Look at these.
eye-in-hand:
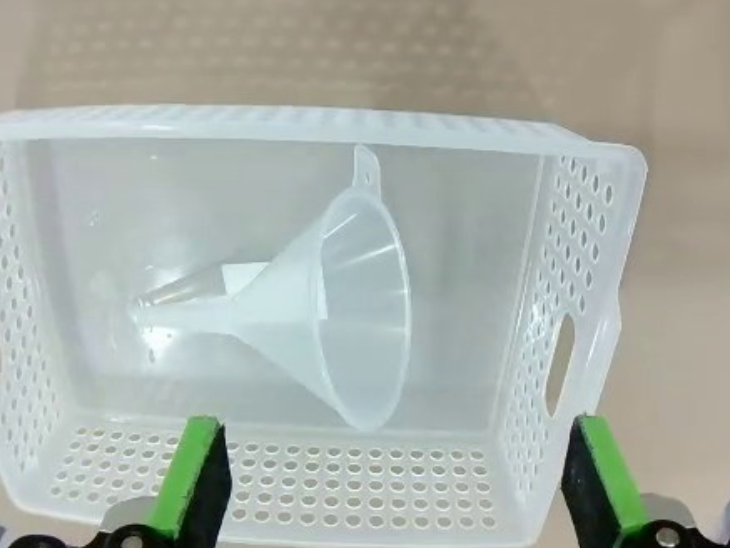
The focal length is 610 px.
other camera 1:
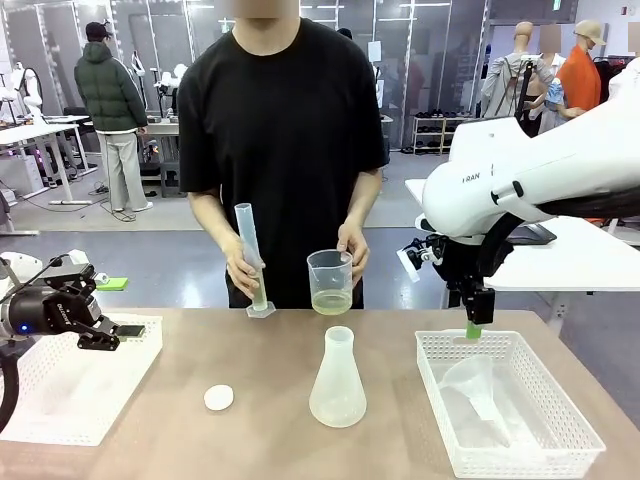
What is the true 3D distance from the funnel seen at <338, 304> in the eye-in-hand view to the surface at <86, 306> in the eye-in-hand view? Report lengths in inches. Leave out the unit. 5.6
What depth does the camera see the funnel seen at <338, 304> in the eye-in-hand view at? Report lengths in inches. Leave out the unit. 12.2
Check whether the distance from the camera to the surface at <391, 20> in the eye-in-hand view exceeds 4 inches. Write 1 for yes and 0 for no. 1
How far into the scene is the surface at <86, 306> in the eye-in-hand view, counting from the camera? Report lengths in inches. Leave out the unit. 12.3
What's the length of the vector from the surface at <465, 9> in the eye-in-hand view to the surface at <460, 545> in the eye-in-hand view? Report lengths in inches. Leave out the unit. 10.2
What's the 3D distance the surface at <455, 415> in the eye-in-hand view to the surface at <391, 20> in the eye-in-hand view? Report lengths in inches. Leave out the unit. 8.6
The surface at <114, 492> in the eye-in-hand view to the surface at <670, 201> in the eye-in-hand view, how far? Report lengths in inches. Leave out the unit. 13.2
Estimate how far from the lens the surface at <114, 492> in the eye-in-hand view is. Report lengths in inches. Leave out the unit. 11.8
